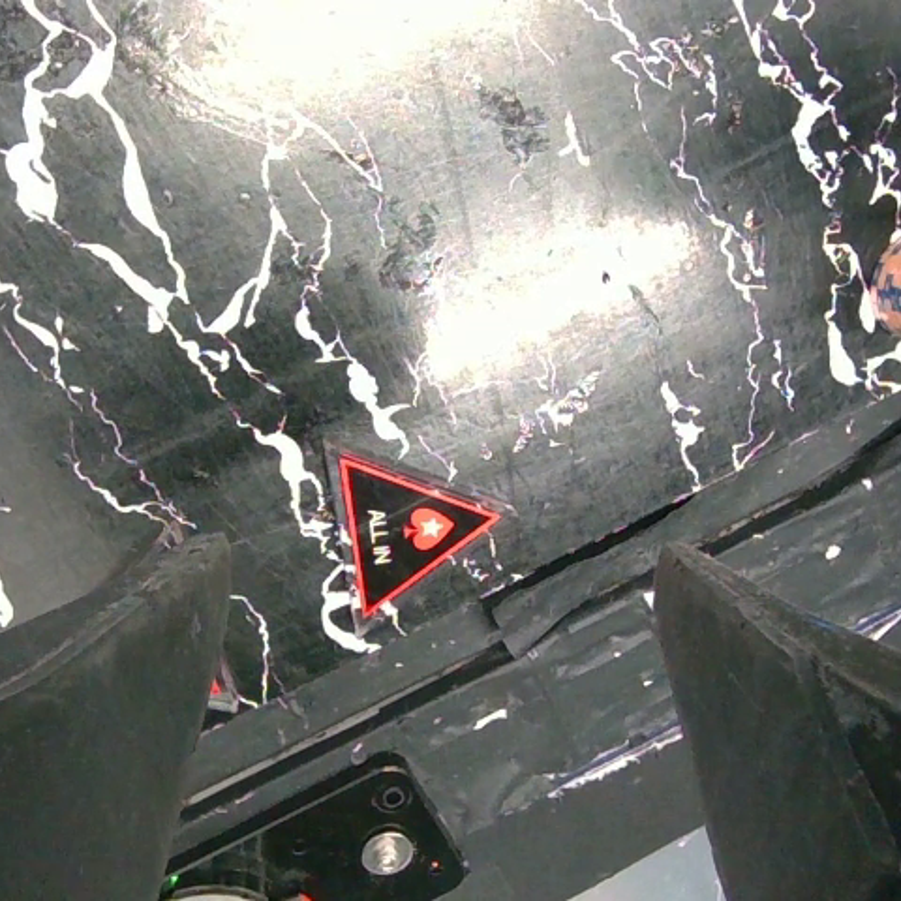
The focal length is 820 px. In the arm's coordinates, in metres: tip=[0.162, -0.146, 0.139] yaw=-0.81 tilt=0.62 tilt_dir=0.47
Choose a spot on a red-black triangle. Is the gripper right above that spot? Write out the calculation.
Red-black triangle: pixel (413, 520)
Where the gripper would land: (366, 406)
Offset right in the image: about 0.014 m
Offset up in the image: about -0.039 m
Image right, in the arm's axes = (cos(yaw), sin(yaw)) = (cos(-0.81), sin(-0.81)) = (0.689, -0.724)
Image up, in the arm's axes = (-sin(yaw), cos(yaw)) = (0.724, 0.689)
Move = offset right * image right + offset up * image up = 0.014 * (0.689, -0.724) + (-0.039) * (0.724, 0.689) = (-0.019, -0.037) m
Target = tip + move = (0.162, -0.146) + (-0.019, -0.037) = (0.143, -0.183) m
Length of the move = sqrt((-0.019)^2 + (-0.037)^2) = 0.042 m
Lined up (within 0.02 m)? 0.042 >= 0.02, so no
